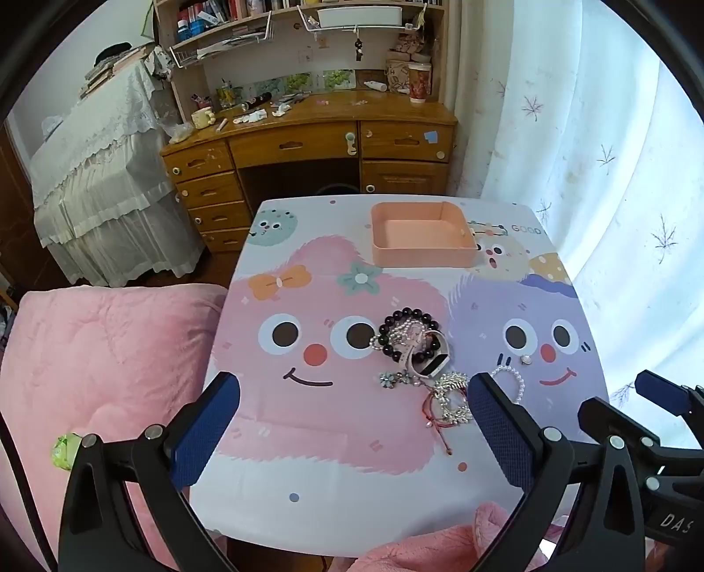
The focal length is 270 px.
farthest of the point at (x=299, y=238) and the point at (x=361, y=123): The point at (x=361, y=123).
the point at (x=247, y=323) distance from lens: 41.2 centimeters.
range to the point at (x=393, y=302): 42.0 centimeters.
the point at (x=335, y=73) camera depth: 99.8 centimeters.
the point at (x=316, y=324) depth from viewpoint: 40.5 centimeters.
